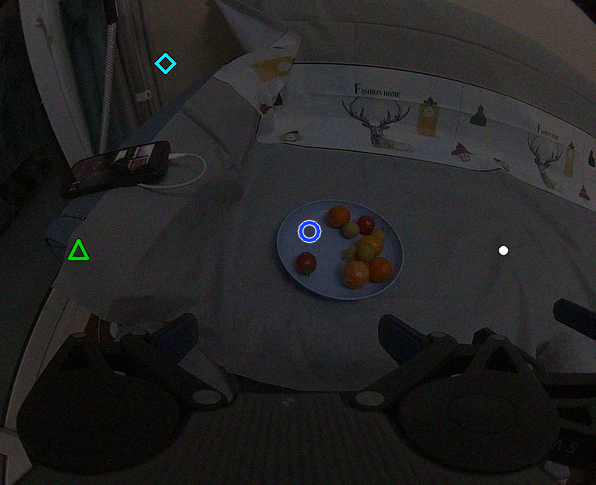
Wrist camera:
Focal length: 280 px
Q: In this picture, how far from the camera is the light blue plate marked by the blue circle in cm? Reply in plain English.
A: From the lens, the light blue plate marked by the blue circle is about 45.6 centimeters away.
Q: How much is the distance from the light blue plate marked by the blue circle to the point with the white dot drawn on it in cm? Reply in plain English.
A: The estimated distance from the point with the white dot drawn on it to the light blue plate marked by the blue circle is 39.4 centimeters.
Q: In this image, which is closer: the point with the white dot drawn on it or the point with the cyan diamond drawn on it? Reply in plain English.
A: Of the point with the white dot drawn on it and the point with the cyan diamond drawn on it, the shallower in depth is the point with the white dot drawn on it.
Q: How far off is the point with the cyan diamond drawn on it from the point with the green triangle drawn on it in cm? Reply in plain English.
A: The vector from the point with the green triangle drawn on it to the point with the cyan diamond drawn on it has a length of 95.5 centimeters.
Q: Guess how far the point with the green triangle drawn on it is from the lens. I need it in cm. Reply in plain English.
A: The range from the camera to the point with the green triangle drawn on it is 23.2 centimeters.
